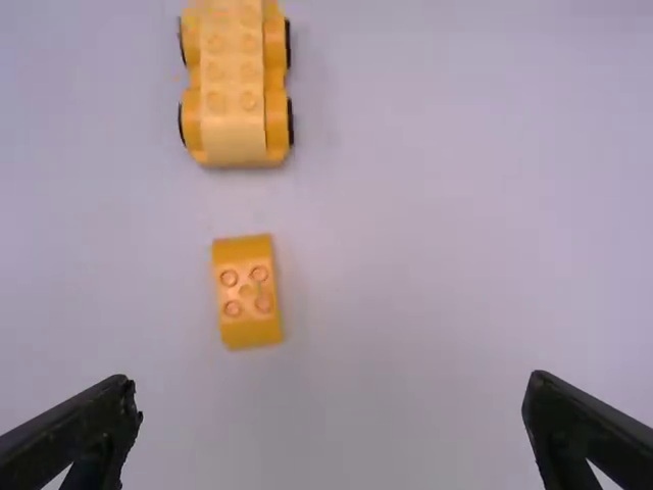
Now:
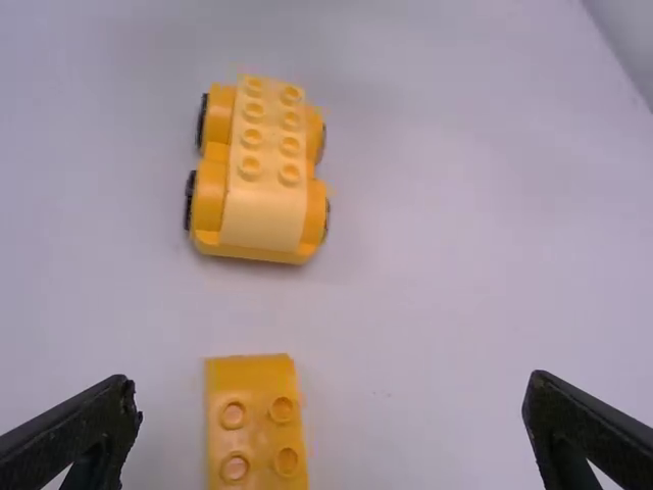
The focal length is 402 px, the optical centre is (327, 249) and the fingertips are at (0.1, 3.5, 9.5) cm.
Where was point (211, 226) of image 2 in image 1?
[198, 146]
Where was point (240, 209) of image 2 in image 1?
[213, 134]
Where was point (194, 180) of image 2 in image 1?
[181, 110]
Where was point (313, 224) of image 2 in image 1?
[277, 131]
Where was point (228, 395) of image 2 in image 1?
[225, 266]
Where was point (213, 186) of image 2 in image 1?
[192, 116]
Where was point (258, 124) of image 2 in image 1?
[220, 54]
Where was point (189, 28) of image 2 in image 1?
out of view
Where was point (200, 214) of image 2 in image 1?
[189, 139]
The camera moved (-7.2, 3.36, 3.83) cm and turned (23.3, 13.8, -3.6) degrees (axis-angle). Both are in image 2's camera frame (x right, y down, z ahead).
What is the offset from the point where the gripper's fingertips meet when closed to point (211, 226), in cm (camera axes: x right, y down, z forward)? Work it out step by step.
Match in image 1: (198, 146)
Lens distortion: small
Corrected for the turn = (198, 146) rotated by (-23.3, -13.8, 3.6) degrees = (86, 299)
Disparity in x = 86 − 211 = -125 px
Pixels from centre = 86 − 327 = -241 px
Depth = (focal length × move right − pixels from centre × move ahead) / disparity = (402 × (-7.2) − (-241) × 3.83) / (-125) = (-2894.4 − (-923.03)) / (-125) = -1971.37 / (-125) = 15.8 cm
Right of the camera = (x − centre x) × depth / focal length = (211 − 327) × 15.8 / 402 = -4.6 cm
Down from the camera = (y − centre y) × depth / focal length = (226 − 249) × 15.8 / 402 = -0.9 cm
Offset = (right, down, depth) − fingertips = (-4.6, -0.9, 15.8) − (0.1, 3.5, 9.5) = (-4.7, -4.4, 6.3) cm
Between the fingers? no
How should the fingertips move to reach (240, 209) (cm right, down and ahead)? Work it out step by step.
Match in image 1: (213, 134)
Lens distortion: small
Corrected for the turn = (213, 134) rotated by (-23.3, -13.8, 3.6) degrees = (107, 288)
Disparity in x = 107 − 240 = -133 px
Pixels from centre = 107 − 327 = -220 px
Depth = (focal length × move right − pixels from centre × move ahead) / disparity = (402 × (-7.2) − (-220) × 3.83) / (-133) = (-2894.4 − (-842.6)) / (-133) = -2051.8 / (-133) = 15.4 cm
Right of the camera = (x − centre x) × depth / focal length = (240 − 327) × 15.4 / 402 = -3.3 cm
Down from the camera = (y − centre y) × depth / focal length = (209 − 249) × 15.4 / 402 = -1.5 cm
Offset = (right, down, depth) − fingertips = (-3.3, -1.5, 15.4) − (0.1, 3.5, 9.5) = (-3.4, -5.0, 5.9) cm
Between the fingers? no
